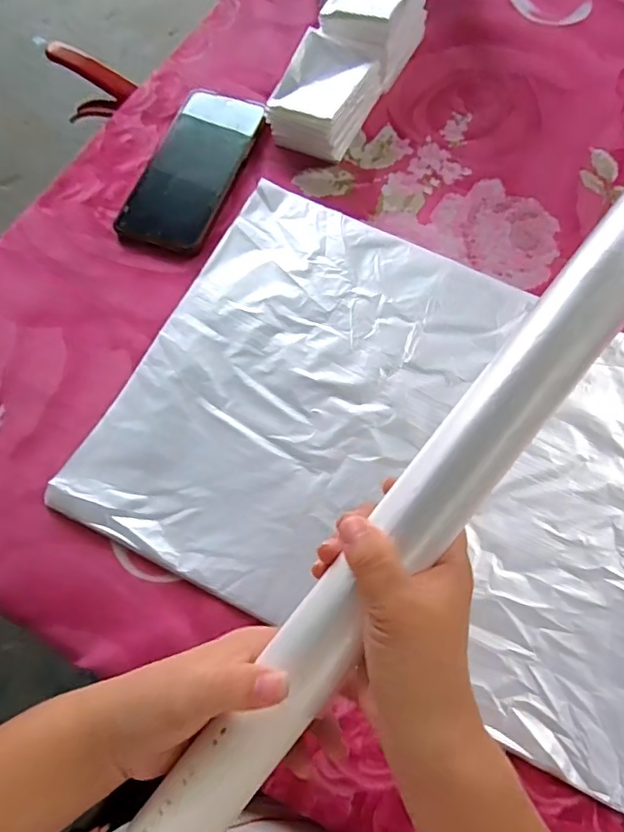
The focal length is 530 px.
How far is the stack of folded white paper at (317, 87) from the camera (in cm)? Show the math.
Opposite edges: (353, 45), (294, 150)
Actual size parallel to the image plane ≈ 10.3 cm
Size in pixels = √((353 - 294)² + (150 - 45)²) = 120 px
Depth = focal length · actual size / size in pixels = 530 · 10.3 / 120 = 45.5 cm
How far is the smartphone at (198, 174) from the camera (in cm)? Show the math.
Opposite edges: (228, 97), (151, 247)
Actual size parallel to the image plane ≈ 14.5 cm
Size in pixels = √((228 - 151)² + (247 - 97)²) = 169 px
Depth = focal length · actual size / size in pixels = 530 · 14.5 / 169 = 45.5 cm
